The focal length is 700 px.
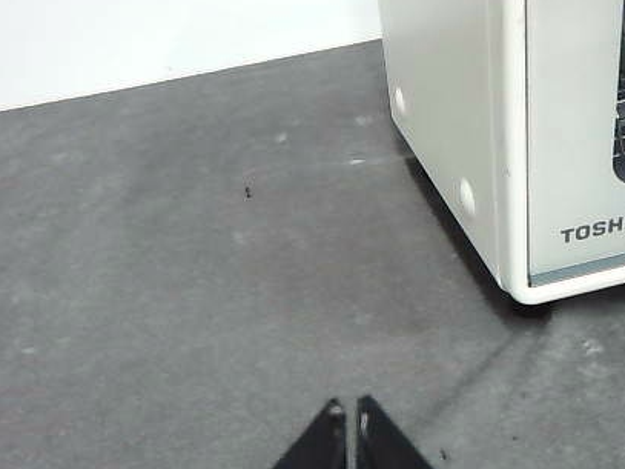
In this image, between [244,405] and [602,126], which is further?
[244,405]

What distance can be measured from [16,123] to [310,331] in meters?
0.452

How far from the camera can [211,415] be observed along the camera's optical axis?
29.4cm

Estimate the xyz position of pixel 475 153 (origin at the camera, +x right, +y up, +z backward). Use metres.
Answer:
(0.065, 0.033, -0.278)

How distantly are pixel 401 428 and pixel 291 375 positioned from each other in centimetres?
5.9

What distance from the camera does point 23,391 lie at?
0.330 meters

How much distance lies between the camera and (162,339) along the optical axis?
13.60 inches

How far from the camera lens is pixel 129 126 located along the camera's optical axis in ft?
1.980

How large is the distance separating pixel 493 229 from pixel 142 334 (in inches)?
7.15

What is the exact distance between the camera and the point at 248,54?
688 millimetres

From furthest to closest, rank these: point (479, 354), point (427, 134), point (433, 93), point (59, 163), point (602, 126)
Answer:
1. point (59, 163)
2. point (427, 134)
3. point (433, 93)
4. point (479, 354)
5. point (602, 126)

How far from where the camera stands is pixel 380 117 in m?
0.533

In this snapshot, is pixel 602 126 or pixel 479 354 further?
pixel 479 354

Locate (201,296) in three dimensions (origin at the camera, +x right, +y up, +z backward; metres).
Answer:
(-0.058, -0.033, -0.371)

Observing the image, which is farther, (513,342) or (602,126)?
(513,342)

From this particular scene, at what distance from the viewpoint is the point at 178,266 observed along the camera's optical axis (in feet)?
1.311

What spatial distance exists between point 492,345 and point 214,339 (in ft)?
0.432

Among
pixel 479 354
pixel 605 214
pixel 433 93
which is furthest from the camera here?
pixel 433 93

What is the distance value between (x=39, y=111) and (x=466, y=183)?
0.509 metres

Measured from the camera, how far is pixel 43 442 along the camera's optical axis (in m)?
0.300

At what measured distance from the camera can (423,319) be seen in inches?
12.73

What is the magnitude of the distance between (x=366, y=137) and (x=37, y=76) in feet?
1.165

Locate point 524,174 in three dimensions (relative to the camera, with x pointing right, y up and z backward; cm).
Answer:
(7.7, 2.2, -24.9)
